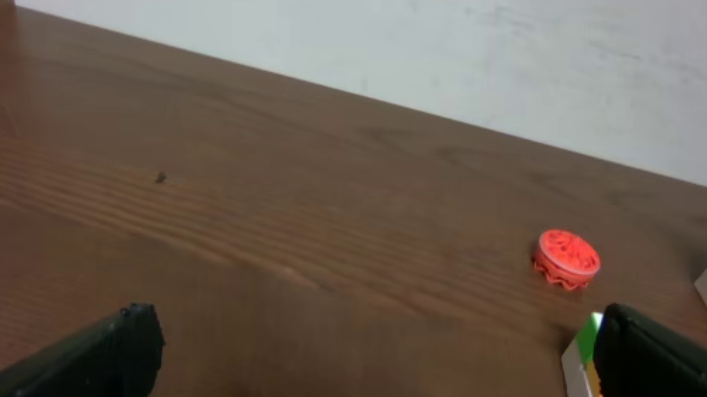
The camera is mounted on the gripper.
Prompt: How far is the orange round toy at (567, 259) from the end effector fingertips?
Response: 12.9 in.

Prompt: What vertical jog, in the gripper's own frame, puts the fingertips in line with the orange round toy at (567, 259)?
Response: Down 6.4 in.

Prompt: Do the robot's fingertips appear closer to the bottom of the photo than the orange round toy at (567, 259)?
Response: Yes.

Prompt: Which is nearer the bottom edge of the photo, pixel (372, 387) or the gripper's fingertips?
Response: Pixel (372, 387).

